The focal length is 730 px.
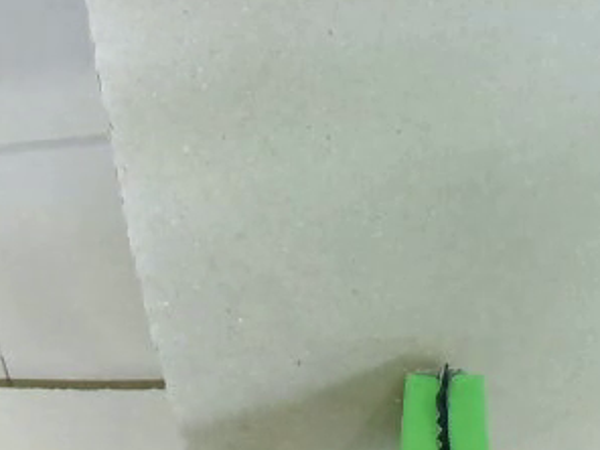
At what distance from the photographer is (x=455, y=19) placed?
120 mm

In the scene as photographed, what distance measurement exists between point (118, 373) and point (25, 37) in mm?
127

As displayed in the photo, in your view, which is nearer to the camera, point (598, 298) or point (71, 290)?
point (598, 298)

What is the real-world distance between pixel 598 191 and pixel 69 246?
0.193 metres

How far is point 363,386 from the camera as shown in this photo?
0.144 m

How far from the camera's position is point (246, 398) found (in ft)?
0.490

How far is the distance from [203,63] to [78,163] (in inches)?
5.31

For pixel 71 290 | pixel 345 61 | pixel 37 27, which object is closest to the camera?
pixel 345 61

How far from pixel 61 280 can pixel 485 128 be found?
189mm

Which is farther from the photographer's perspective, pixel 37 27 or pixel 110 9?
pixel 37 27

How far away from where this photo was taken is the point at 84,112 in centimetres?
24.3

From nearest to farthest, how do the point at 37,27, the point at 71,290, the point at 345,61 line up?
1. the point at 345,61
2. the point at 37,27
3. the point at 71,290

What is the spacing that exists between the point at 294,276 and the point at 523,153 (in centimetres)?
4.8

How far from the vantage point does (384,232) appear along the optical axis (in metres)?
0.134

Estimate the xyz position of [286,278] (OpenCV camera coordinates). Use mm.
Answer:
(-3, 10, 139)

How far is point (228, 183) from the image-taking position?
0.135 m

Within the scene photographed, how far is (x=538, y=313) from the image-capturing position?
5.29 inches

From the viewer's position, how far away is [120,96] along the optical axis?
0.133 m

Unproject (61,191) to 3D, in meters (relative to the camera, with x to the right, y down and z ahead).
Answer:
(-0.085, -0.012, 0.254)

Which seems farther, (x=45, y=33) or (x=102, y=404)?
(x=102, y=404)

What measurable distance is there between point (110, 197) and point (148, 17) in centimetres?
13.2

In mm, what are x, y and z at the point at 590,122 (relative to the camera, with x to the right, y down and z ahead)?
(51, -18, 122)

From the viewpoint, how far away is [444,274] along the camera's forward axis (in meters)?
0.135
